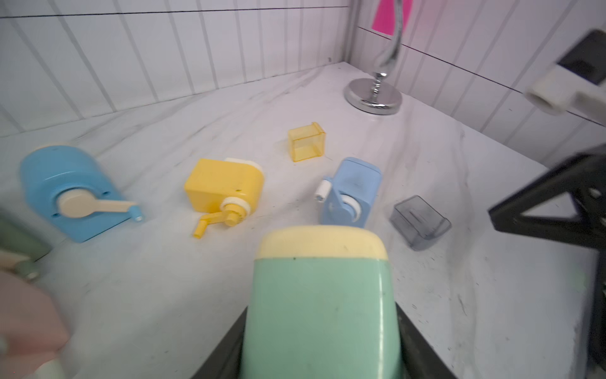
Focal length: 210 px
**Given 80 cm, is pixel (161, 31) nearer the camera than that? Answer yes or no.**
Yes.

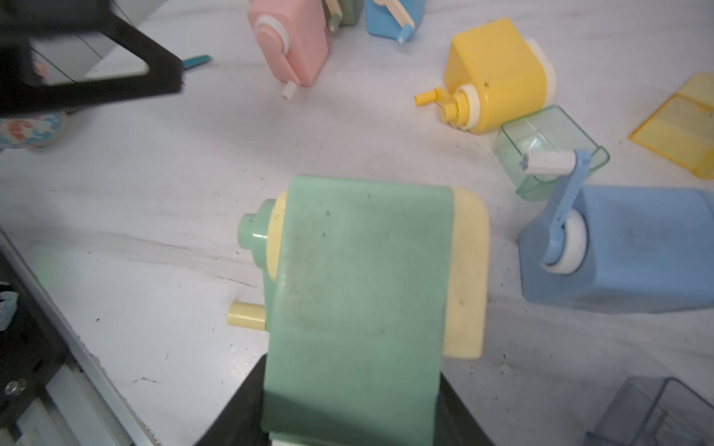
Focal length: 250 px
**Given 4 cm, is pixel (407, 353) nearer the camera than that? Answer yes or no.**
No.

